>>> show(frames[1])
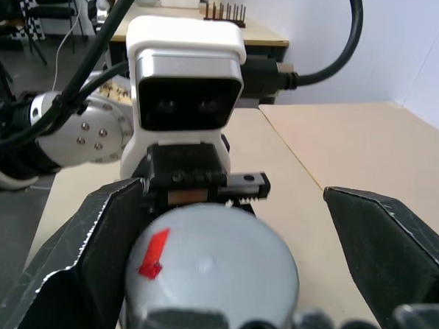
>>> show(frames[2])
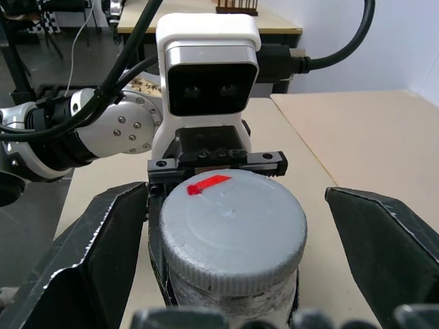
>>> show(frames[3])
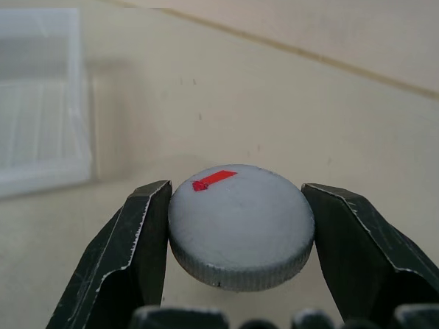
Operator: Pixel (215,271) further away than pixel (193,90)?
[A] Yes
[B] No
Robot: [B]
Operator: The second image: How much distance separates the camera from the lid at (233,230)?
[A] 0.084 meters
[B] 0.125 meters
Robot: [A]
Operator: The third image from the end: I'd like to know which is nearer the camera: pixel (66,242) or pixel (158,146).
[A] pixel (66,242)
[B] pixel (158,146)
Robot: [A]
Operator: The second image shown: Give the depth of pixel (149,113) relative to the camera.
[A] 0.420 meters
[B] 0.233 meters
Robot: [B]
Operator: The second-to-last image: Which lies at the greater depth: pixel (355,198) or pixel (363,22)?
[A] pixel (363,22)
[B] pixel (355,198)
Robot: [A]
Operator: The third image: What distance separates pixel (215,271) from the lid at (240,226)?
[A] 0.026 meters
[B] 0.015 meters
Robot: [B]
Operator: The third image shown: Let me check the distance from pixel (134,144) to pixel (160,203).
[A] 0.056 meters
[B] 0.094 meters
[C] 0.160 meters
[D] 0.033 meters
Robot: [B]
